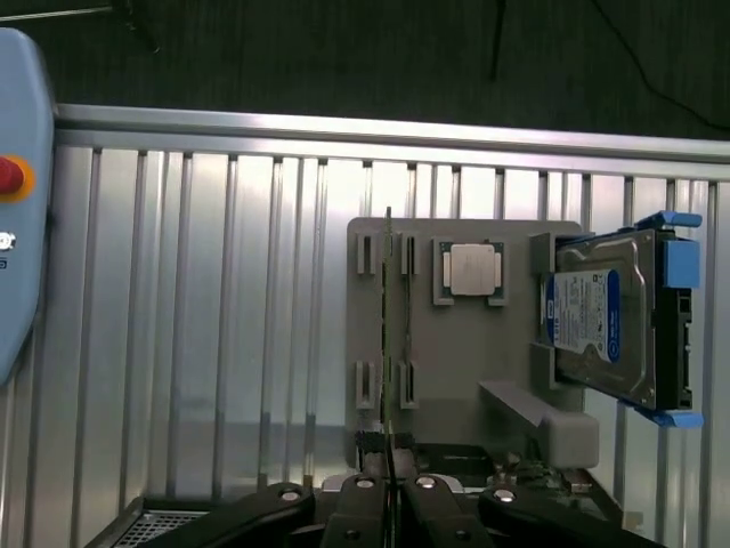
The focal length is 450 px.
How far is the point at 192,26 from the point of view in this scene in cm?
123.6

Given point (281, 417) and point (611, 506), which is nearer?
point (611, 506)

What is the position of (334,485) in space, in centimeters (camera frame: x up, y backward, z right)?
(-5.0, -10.9, -0.7)

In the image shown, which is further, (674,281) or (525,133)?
(525,133)

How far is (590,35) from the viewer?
50.84 inches

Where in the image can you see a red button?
(9,174)

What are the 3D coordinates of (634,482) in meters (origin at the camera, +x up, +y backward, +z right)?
(-0.183, -0.401, 0.244)

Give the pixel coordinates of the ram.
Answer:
[388,344]

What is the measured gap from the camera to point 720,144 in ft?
1.352

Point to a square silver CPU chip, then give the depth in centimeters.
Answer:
(473,271), 38.1 centimeters

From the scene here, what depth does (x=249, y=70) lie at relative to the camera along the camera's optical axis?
48.54 inches

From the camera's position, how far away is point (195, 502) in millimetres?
384

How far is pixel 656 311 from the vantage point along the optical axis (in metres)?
0.248

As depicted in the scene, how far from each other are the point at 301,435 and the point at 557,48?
52.98 inches

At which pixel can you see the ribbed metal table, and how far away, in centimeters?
(207,344), 39.0 centimeters

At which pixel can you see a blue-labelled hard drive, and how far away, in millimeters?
(603, 323), 294 millimeters

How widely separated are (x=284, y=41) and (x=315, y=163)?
1.026 m

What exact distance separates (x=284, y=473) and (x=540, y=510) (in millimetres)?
336

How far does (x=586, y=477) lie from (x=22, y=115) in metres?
0.517

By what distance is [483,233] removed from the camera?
0.396 m

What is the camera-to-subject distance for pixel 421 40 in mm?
1259

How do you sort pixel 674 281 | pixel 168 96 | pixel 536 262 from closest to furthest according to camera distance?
pixel 674 281
pixel 536 262
pixel 168 96
